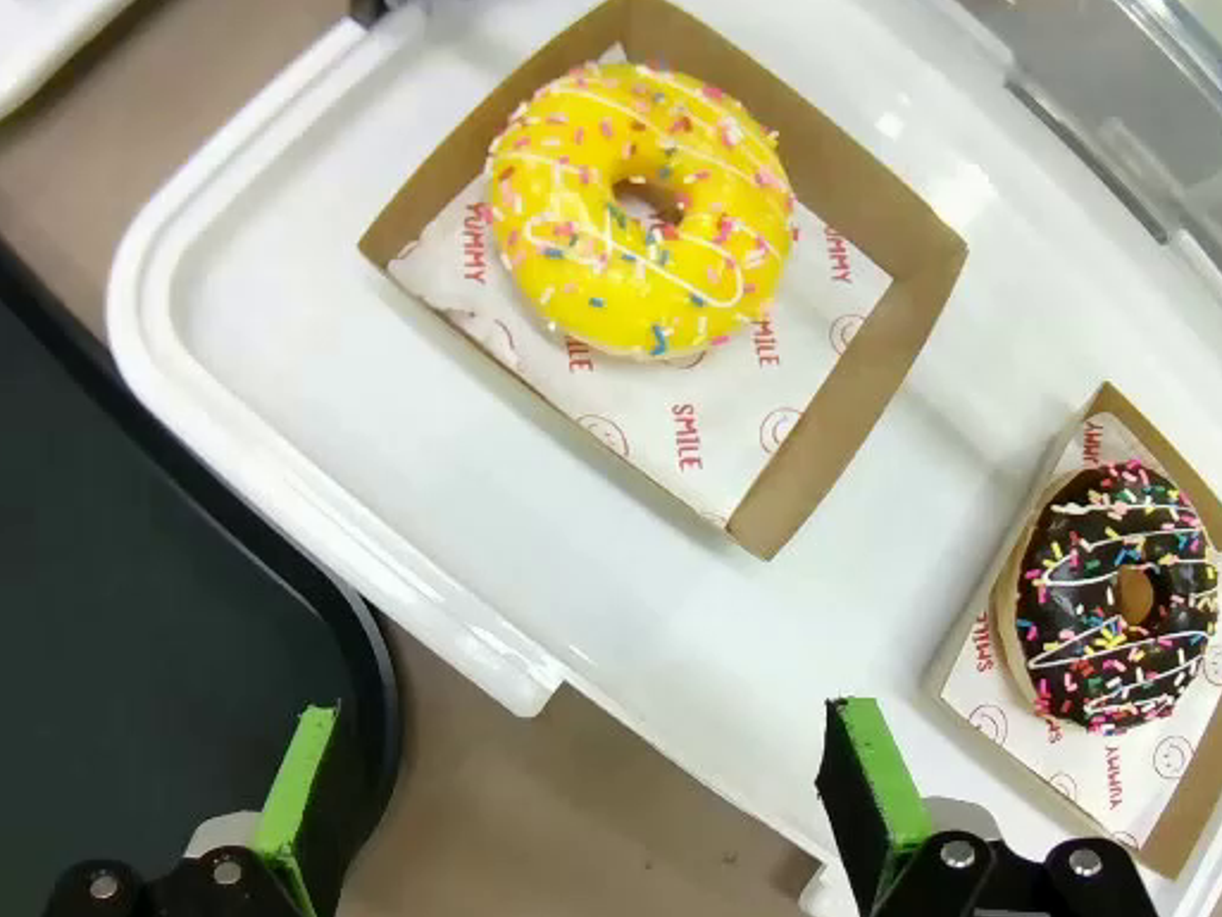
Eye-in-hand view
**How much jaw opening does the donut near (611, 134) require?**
About 88 mm.

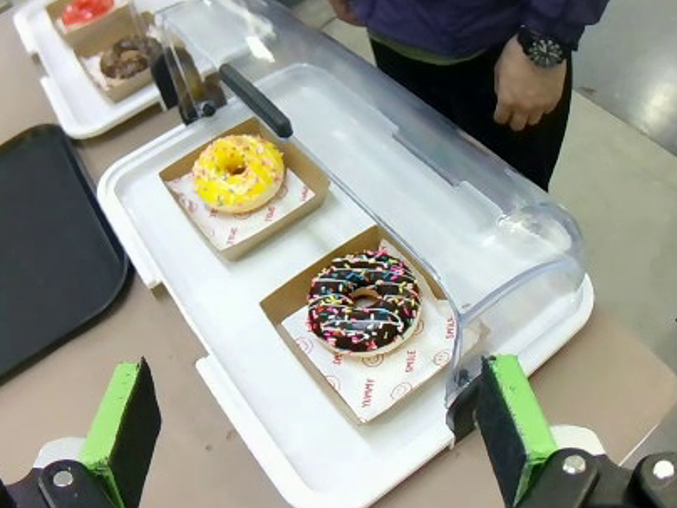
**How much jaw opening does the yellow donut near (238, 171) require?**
About 95 mm.

